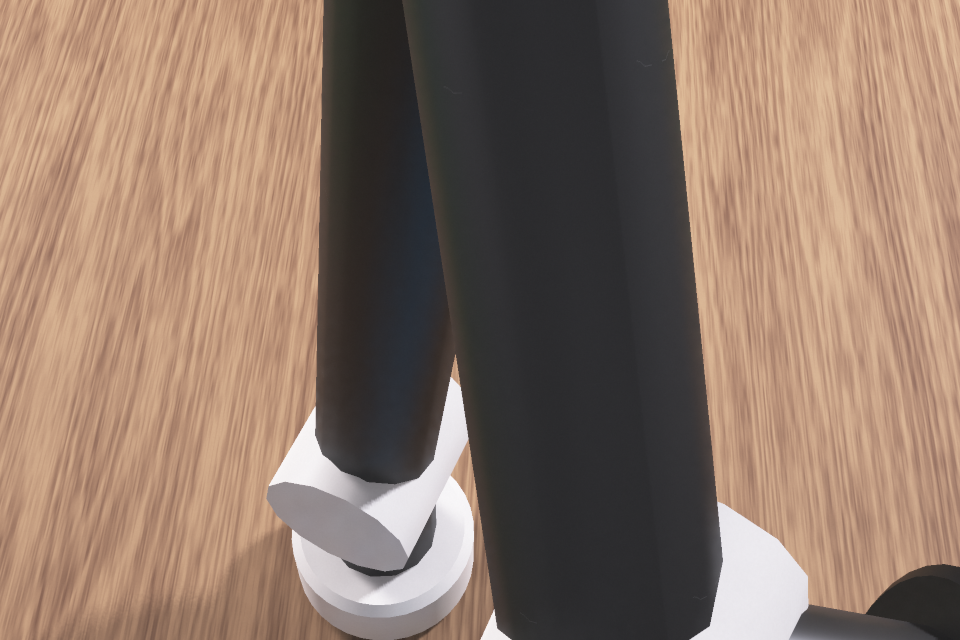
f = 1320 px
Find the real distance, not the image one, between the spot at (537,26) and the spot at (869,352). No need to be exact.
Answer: About 488 mm.
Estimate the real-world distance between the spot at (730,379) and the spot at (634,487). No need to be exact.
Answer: About 426 mm.
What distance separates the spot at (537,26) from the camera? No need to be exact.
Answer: About 208 mm.
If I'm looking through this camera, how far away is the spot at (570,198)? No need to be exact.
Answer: About 216 mm.
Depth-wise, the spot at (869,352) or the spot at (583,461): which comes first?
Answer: The spot at (583,461).
